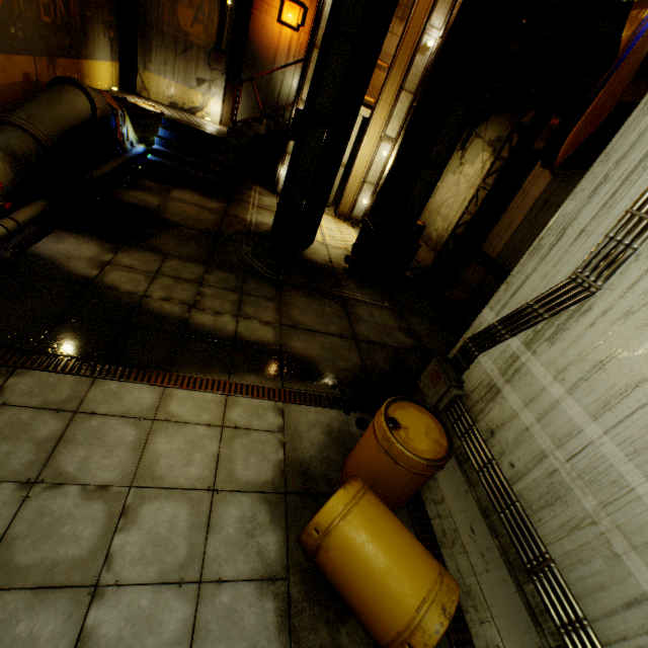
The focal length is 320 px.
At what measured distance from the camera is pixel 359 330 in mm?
6613

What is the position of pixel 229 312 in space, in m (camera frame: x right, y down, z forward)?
(-1.64, -0.20, 5.61)

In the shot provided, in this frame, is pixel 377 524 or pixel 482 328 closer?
pixel 377 524

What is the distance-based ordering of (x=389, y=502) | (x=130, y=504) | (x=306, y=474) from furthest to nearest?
(x=306, y=474)
(x=389, y=502)
(x=130, y=504)

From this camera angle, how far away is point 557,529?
2.89 meters

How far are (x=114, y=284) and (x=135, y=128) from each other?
8297mm

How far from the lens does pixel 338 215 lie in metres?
12.7

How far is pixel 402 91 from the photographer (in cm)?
1059

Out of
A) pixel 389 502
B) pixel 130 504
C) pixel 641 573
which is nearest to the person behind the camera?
pixel 641 573

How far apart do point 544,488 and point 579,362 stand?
123cm

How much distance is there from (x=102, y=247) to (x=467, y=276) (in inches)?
360

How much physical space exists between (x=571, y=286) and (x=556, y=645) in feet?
10.3

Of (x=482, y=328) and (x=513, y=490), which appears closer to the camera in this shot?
(x=513, y=490)

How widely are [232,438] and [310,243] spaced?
677 centimetres

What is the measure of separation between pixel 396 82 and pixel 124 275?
1022cm

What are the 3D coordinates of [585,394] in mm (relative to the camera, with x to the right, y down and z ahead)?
(2340, 629, 2896)

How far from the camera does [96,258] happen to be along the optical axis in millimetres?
5520

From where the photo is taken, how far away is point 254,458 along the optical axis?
369 cm

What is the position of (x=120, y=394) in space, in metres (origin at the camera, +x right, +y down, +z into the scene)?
(-2.34, 0.81, 3.74)

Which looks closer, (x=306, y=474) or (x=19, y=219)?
(x=306, y=474)

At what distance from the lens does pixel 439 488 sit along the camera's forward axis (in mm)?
4109

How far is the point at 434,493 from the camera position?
161 inches

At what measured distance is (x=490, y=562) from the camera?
11.1ft
